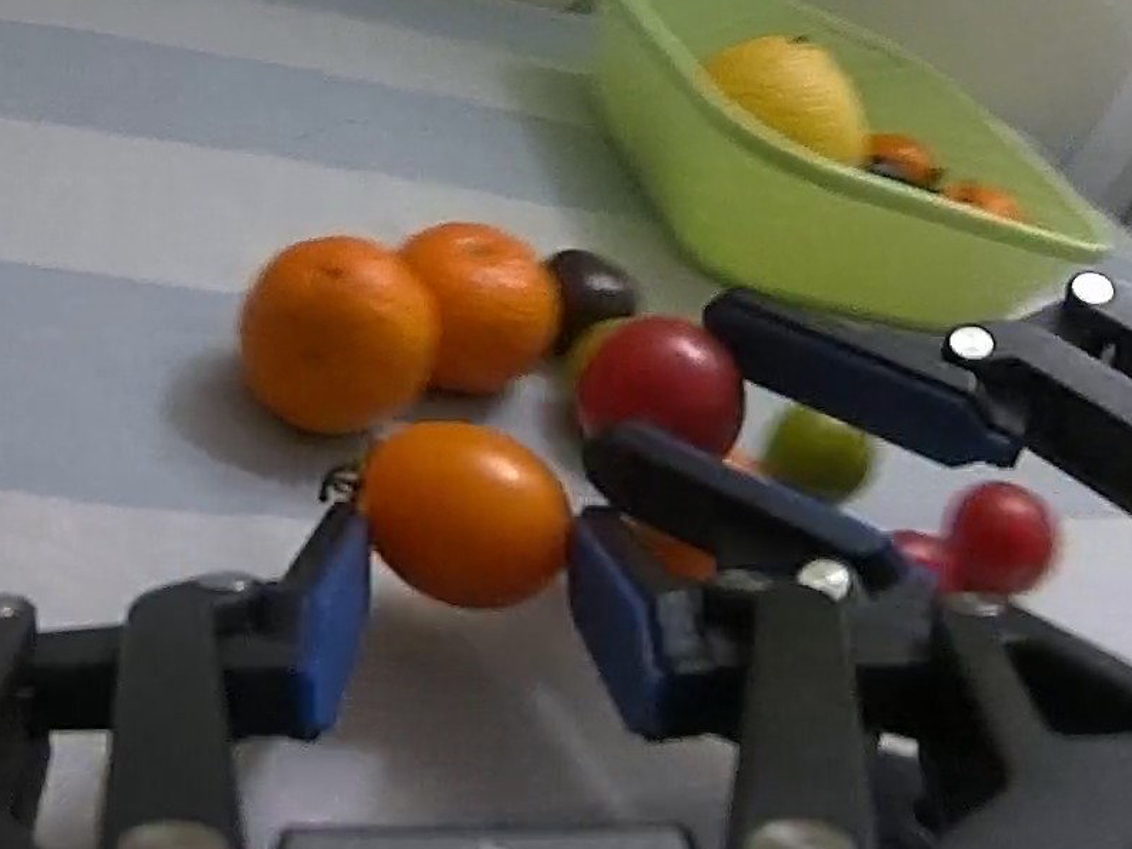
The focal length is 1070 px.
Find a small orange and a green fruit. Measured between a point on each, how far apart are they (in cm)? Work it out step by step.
Small orange: pixel (336, 327), depth ≈ 19.3 cm
Green fruit: pixel (820, 455), depth ≈ 23.3 cm
Gap in the image plane ≈ 10.8 cm
Depth gap = 23.3 − 19.3 = 4.0 cm
Distance = √(gap in the image plane² + depth gap²) = √(10.8² + 4.0²) = 11.5 cm
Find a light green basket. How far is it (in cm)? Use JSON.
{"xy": [772, 217], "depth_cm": 29.2}
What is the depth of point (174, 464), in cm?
19.0
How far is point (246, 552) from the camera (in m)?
0.180
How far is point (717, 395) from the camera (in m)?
0.180
